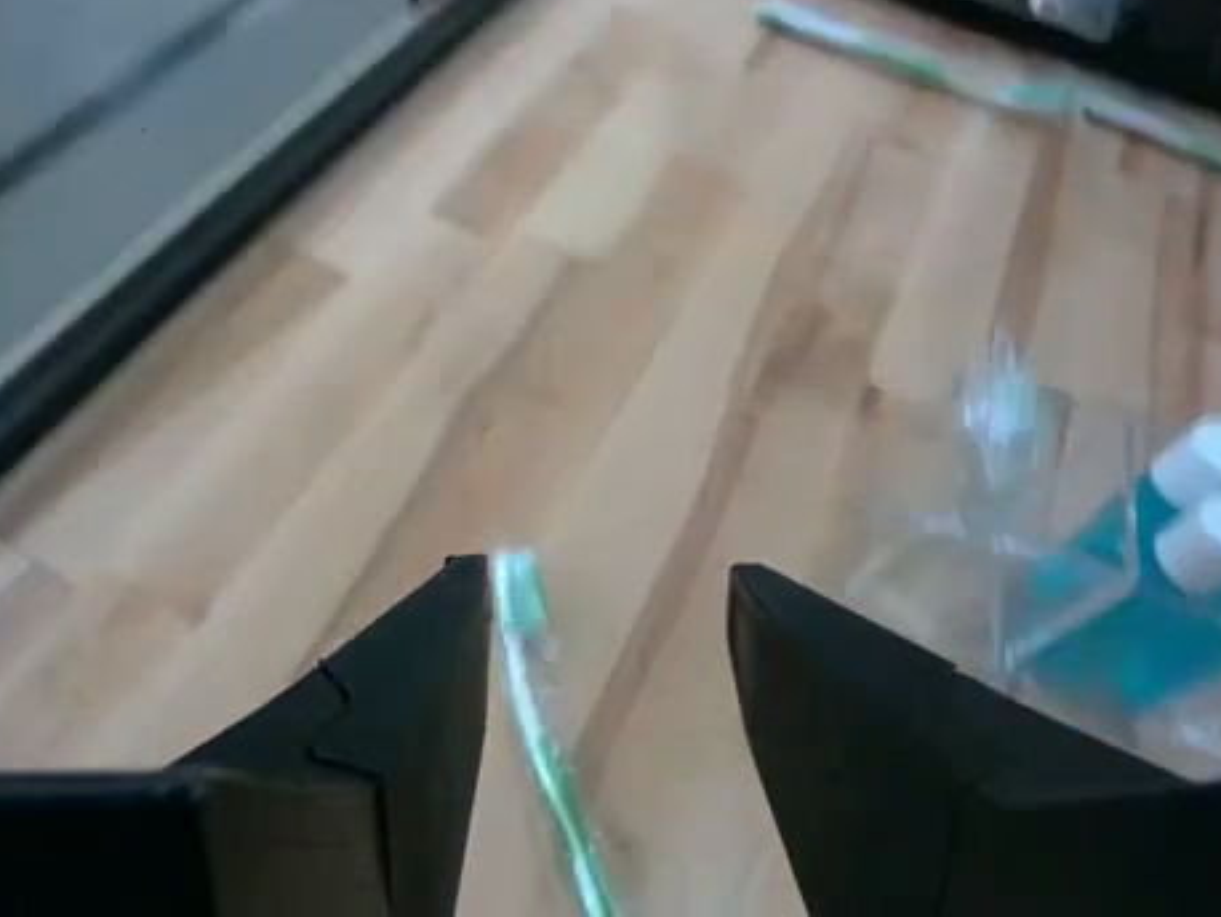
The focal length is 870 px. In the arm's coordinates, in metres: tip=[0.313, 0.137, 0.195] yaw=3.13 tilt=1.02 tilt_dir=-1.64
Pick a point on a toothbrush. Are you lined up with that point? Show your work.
Toothbrush: pixel (539, 734)
Where the gripper would land if lowered straight down: (509, 896)
Gap right in the picture: about 0.008 m
Gap up in the picture: about 0.045 m
Picture right, in the arm's axes = (cos(yaw), sin(yaw)) = (cos(3.13), sin(3.13)) = (-1.000, 0.012)
Picture up, in the arm's axes = (-sin(yaw), cos(yaw)) = (-0.012, -1.000)
Move = gap right * picture right + gap up * picture up = 0.008 * (-1.000, 0.012) + 0.045 * (-0.012, -1.000) = (-0.009, -0.045) m
New position = tip + move = (0.313, 0.137) + (-0.009, -0.045) = (0.304, 0.092) m
Length of the move = sqrt((-0.009)^2 + (-0.045)^2) = 0.046 m
Lined up (within 0.02 m)? 0.046 >= 0.02, so no
